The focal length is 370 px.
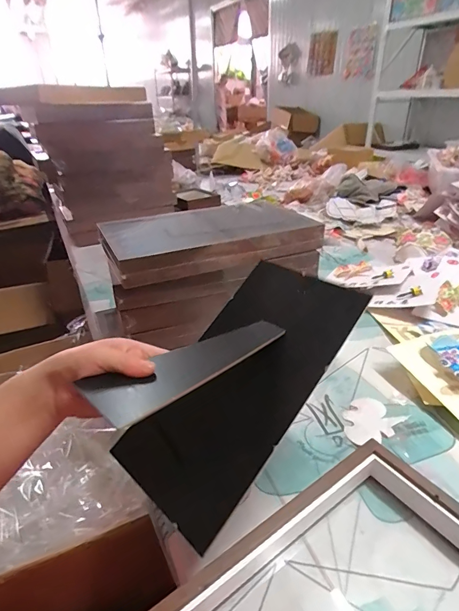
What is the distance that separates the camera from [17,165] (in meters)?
1.962

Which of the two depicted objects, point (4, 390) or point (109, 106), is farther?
point (109, 106)

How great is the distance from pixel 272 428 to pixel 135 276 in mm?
288

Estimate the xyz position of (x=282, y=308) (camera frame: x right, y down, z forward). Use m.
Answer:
(0.066, 0.004, 0.467)

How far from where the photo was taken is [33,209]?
2012mm

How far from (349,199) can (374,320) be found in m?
0.875

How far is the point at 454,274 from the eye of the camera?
79.8 centimetres

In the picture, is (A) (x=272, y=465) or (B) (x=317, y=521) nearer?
(B) (x=317, y=521)

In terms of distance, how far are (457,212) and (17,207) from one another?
6.700ft

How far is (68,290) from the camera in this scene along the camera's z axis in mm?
1537

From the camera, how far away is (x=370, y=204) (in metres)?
1.440

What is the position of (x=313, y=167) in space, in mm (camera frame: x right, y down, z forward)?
(488, -806, 2183)

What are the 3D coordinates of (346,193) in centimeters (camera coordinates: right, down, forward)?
(47.9, -45.9, 153.3)

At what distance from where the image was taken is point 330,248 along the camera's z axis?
1.172 meters

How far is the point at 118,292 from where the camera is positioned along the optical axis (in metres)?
0.557

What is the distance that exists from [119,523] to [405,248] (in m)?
0.978

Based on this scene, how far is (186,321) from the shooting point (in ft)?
2.065

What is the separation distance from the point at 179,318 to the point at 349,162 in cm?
206.0

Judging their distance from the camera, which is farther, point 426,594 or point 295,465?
point 295,465

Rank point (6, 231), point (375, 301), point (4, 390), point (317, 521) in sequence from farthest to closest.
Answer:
1. point (6, 231)
2. point (375, 301)
3. point (317, 521)
4. point (4, 390)

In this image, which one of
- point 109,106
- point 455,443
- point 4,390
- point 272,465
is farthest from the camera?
point 109,106

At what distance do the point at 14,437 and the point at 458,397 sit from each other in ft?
1.855

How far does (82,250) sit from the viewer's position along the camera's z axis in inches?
48.46
